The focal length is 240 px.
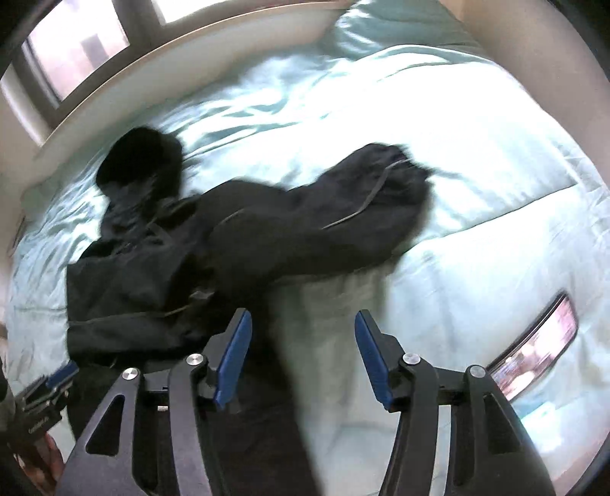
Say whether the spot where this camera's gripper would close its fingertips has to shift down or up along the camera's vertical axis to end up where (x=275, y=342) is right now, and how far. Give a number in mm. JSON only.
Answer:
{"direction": "down", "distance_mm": 70}

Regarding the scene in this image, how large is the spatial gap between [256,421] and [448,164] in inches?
15.27

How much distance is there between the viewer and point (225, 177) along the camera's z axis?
1.229 feet

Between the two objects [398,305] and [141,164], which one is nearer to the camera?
[398,305]

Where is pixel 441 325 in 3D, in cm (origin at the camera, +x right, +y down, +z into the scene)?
(15.4, 8.1, 21.7)

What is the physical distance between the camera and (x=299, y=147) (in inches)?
14.28

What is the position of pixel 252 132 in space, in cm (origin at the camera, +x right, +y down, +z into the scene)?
(-9.7, -23.0, 39.9)

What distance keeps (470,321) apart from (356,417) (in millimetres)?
173

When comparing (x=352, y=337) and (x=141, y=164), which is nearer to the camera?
(x=352, y=337)

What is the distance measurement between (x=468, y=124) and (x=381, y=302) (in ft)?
0.901

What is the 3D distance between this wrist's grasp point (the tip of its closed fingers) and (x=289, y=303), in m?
0.159

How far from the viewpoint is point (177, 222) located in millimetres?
342

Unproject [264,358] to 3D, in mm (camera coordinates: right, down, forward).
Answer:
(-46, 125, 254)

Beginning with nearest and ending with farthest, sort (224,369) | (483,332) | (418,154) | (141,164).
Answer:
(224,369) < (483,332) < (418,154) < (141,164)

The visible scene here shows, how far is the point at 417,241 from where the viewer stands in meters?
0.253

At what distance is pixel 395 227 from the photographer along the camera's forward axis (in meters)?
0.244

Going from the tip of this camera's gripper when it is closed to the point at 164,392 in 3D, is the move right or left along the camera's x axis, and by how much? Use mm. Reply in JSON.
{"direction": "left", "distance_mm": 49}

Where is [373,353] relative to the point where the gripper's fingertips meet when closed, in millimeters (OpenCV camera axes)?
(27, 4, -45)

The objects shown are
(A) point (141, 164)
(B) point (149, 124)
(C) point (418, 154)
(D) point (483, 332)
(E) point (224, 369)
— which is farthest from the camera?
(B) point (149, 124)

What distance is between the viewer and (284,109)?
409 millimetres

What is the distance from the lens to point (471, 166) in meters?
0.223

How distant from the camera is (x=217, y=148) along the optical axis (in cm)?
40.4

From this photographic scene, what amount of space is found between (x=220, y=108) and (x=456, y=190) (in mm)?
492

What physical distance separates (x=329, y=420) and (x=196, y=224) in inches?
13.09

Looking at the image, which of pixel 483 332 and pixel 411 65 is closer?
pixel 483 332

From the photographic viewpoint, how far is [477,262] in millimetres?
212

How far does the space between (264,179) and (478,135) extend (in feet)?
1.084
